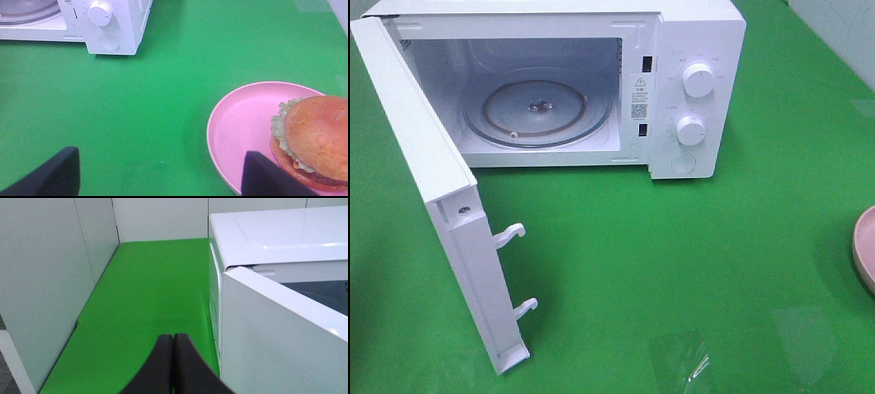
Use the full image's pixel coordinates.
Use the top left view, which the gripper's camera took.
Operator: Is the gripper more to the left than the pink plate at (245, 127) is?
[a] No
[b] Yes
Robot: [b]
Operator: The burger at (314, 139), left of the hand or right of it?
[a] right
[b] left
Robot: [a]
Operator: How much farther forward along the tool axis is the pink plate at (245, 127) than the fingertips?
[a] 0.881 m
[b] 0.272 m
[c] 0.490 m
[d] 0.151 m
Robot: [b]
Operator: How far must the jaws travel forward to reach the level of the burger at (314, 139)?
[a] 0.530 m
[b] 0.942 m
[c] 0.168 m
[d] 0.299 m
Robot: [c]
